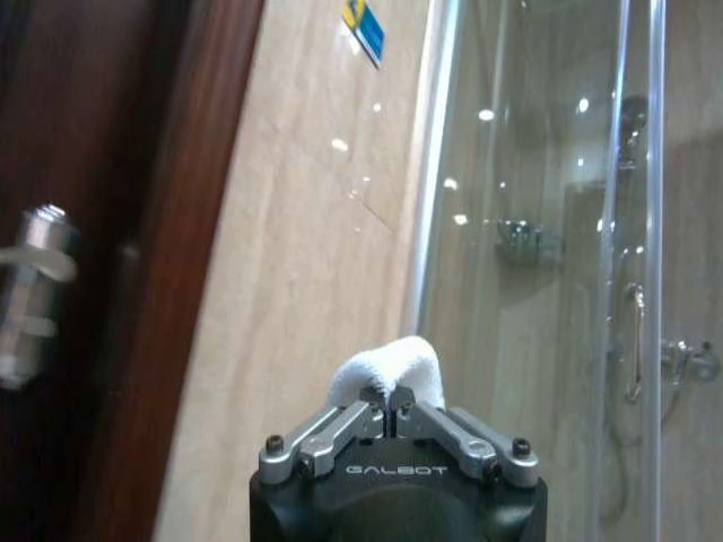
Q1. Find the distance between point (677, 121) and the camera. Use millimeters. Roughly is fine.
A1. 1336 mm

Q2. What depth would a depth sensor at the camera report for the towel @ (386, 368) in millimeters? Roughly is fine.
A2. 181 mm

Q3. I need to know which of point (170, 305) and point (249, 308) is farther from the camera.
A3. point (249, 308)

